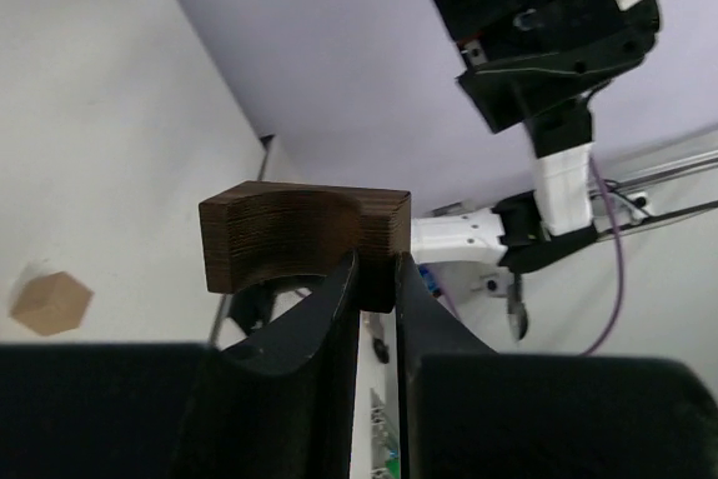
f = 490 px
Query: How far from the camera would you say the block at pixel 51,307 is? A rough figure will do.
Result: 325 mm.
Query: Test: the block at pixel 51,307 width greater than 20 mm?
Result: Yes.
